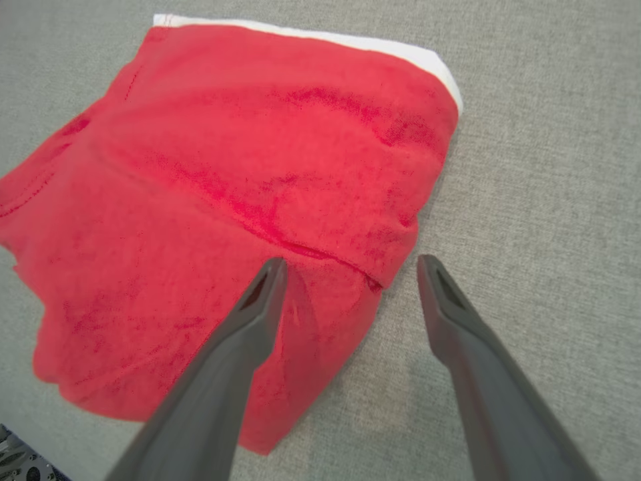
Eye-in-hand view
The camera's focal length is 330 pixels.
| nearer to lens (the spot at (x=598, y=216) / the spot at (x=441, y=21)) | the spot at (x=598, y=216) |
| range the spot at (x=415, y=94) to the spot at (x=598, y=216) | 0.09 m |
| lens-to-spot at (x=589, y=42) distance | 0.14 m |
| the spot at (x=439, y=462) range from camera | 0.12 m |
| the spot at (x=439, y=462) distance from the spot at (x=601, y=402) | 0.06 m |
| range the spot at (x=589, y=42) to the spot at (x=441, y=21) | 0.07 m |
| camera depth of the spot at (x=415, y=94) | 0.13 m |
